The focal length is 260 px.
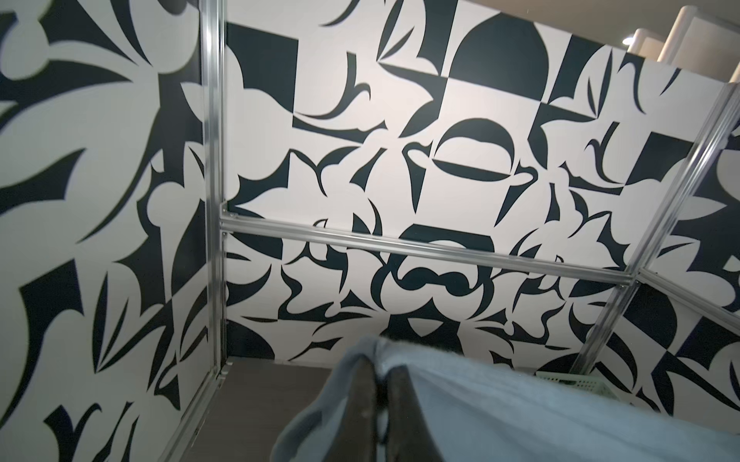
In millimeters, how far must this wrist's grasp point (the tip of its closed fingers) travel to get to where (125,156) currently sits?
480

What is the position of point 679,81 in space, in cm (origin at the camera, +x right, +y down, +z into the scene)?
(72.3, -31.4, 61.8)

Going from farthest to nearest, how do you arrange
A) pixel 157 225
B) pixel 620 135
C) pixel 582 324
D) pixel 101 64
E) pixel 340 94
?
pixel 582 324
pixel 620 135
pixel 340 94
pixel 157 225
pixel 101 64

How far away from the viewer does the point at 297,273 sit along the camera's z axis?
728mm

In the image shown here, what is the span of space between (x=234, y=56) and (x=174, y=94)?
0.158 metres

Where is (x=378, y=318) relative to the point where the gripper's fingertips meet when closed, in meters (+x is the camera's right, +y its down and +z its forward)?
(0.000, 0.231, 0.706)

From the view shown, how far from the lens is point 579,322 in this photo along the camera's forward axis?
0.862m

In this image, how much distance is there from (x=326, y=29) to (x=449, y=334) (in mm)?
851

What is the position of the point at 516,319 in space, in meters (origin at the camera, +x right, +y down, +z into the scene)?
(0.447, 0.297, 0.840)

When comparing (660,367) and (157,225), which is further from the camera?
(660,367)

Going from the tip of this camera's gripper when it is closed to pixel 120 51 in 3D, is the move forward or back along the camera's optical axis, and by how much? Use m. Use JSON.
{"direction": "forward", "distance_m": 0.248}

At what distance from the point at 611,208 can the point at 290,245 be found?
893mm

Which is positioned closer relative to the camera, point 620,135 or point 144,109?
point 144,109

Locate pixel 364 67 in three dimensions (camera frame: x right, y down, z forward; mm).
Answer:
(-32, -314, 564)

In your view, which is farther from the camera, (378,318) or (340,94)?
(378,318)

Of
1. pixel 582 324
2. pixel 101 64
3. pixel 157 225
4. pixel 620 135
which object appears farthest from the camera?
pixel 582 324

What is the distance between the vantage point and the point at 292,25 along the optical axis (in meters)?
0.530

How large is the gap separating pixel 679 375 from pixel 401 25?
106.6cm

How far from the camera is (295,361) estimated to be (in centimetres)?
80.2

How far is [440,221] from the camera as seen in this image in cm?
70.3

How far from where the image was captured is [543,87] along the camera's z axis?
59.9cm

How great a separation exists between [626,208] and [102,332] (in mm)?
1170

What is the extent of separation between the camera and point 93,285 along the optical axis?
0.354 metres

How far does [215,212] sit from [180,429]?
18.84 inches

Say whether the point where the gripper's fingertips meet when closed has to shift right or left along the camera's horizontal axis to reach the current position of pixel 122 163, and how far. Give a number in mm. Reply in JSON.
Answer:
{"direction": "left", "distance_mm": 367}

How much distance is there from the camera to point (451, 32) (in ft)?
1.807

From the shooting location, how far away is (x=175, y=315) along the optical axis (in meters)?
0.550
